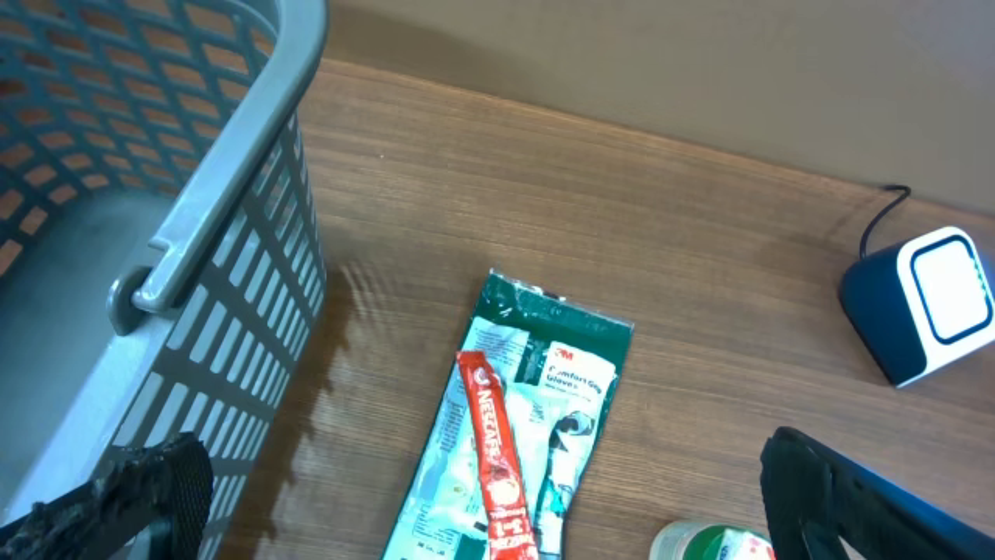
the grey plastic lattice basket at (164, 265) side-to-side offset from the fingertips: Left by 104 mm
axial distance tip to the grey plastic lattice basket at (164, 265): 72 mm
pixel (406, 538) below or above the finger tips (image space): Below
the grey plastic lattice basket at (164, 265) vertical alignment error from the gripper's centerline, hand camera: Up by 8 mm
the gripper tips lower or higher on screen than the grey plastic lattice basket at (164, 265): Lower
